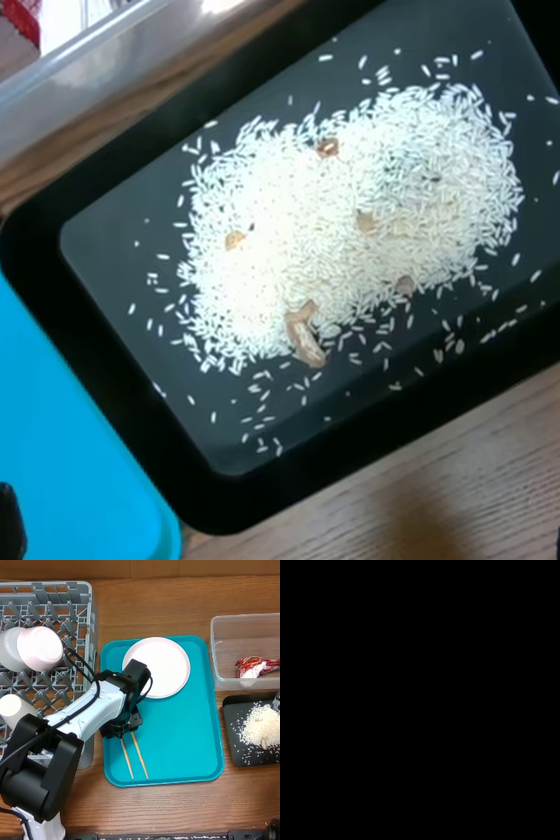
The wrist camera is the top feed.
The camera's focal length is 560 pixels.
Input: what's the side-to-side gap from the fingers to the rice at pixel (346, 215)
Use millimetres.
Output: right: 27
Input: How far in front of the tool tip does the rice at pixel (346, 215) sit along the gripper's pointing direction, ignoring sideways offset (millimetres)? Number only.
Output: 202
